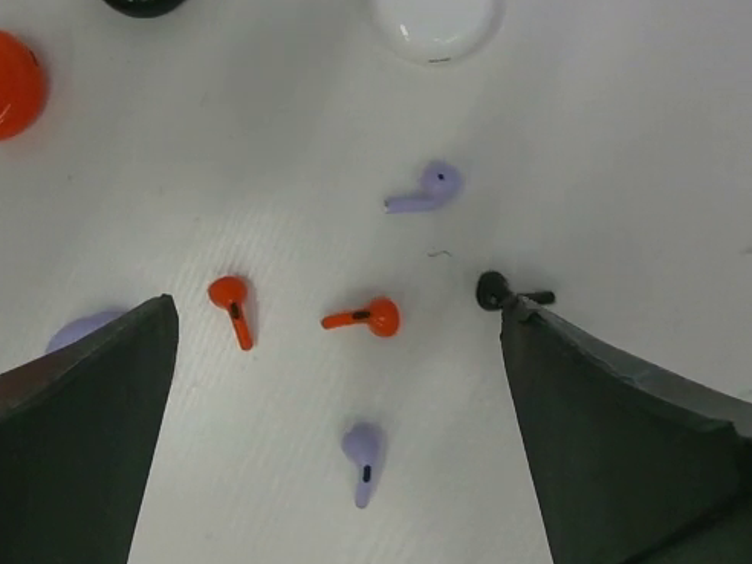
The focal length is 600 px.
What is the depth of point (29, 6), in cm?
26.8
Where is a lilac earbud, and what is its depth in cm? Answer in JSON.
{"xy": [442, 184], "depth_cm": 24.0}
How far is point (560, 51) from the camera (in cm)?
24.8
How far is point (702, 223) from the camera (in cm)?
24.3
